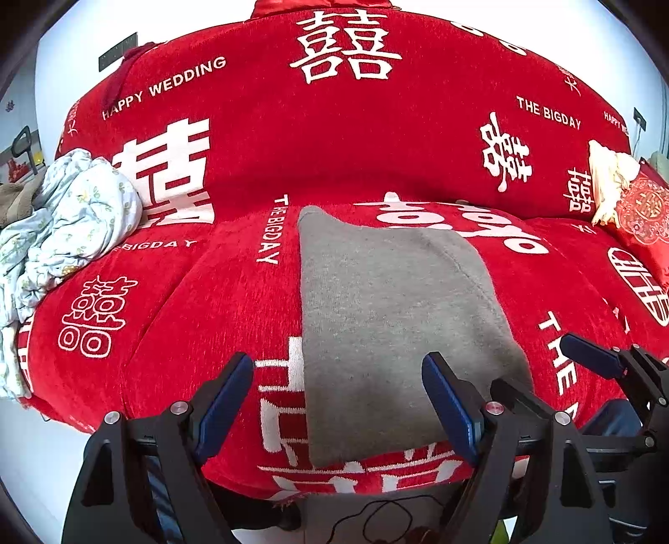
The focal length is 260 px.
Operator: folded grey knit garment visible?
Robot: Yes
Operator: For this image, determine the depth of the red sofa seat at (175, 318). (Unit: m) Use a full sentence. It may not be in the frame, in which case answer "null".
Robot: In this image, the depth of the red sofa seat at (175, 318) is roughly 0.28 m.
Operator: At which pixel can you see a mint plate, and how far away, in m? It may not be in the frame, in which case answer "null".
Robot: null
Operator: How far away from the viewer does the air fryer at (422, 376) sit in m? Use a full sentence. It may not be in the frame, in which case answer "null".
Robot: null
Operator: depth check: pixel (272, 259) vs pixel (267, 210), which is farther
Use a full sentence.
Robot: Of the two, pixel (272, 259) and pixel (267, 210), the farther is pixel (267, 210).
